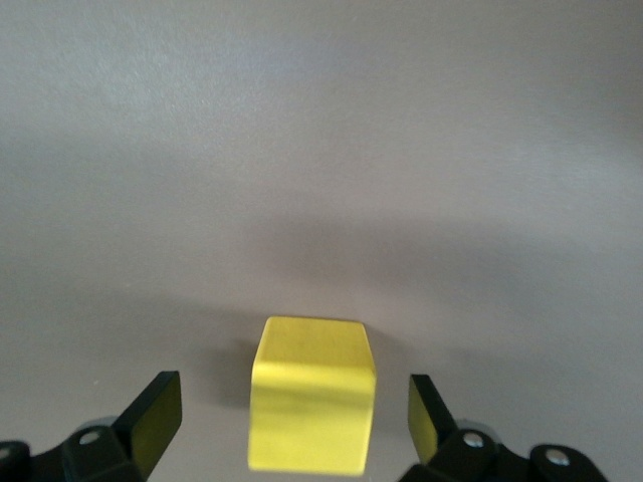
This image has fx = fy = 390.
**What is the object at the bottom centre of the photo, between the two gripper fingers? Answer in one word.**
Block

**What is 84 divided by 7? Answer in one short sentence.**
84 divided by 7 is 12.

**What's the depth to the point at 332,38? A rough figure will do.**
17 centimeters

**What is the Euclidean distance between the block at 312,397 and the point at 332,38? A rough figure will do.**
15 centimeters

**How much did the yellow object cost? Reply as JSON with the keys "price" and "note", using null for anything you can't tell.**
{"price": null, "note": "The photo doesn't show what the yellow object cost."}

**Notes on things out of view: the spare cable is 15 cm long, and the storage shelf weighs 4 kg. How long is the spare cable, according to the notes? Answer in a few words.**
15 cm long

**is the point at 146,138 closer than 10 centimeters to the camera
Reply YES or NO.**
NO

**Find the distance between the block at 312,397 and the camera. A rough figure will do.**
15 centimeters

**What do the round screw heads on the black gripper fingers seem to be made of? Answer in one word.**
Metal

